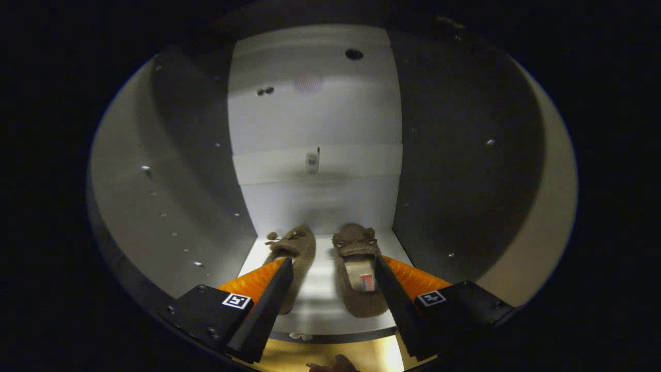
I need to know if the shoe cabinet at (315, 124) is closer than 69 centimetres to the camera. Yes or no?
yes
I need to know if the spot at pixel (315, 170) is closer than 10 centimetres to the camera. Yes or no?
no
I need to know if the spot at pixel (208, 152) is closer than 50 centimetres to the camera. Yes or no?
yes
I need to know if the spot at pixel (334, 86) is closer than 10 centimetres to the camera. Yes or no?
no
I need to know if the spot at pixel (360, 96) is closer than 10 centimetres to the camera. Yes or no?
no
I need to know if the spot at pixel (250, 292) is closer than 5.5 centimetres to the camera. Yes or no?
no
